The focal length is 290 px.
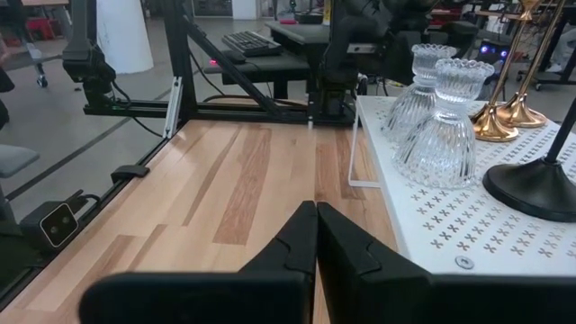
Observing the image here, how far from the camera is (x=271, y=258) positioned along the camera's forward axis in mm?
64

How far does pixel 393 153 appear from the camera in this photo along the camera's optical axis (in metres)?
0.286

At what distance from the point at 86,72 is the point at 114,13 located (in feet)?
10.810

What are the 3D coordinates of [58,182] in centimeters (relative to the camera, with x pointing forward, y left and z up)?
(194.6, 153.4, -12.2)

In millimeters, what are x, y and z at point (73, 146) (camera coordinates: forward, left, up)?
(2378, 1755, 144)

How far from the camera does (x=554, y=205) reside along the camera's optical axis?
0.661 feet

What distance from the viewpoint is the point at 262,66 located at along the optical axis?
96.1 centimetres

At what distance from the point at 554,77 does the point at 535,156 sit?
15.848ft

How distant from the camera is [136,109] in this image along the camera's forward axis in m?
0.755

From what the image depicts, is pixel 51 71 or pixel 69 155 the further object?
pixel 51 71

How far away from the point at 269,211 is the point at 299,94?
0.638 m

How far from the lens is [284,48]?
1.120 meters

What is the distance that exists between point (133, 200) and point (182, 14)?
410 mm

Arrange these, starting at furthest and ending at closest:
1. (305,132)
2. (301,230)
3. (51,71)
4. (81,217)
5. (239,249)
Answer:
(51,71) → (305,132) → (81,217) → (239,249) → (301,230)

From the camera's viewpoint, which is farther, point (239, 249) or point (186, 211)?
point (186, 211)

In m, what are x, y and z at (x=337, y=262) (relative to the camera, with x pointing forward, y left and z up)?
(0.071, -0.012, -0.024)

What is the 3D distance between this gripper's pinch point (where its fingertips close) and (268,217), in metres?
0.331

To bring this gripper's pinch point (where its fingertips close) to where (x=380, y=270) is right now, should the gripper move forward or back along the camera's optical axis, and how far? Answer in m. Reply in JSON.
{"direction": "back", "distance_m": 0.051}

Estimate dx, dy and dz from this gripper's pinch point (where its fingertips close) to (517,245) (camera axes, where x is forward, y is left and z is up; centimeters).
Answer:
(7.4, -13.4, -3.3)

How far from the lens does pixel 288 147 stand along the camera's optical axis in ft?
2.055

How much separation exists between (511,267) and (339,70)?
0.261 m

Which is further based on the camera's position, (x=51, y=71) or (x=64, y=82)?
(x=51, y=71)

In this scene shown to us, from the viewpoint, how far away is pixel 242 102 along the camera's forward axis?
2.742 feet

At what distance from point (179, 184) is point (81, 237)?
15.7cm

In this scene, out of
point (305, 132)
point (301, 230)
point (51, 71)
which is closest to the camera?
point (301, 230)

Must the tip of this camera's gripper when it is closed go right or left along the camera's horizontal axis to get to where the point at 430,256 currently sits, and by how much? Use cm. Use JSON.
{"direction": "right", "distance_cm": 7.4}

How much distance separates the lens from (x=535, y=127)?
34.2 centimetres
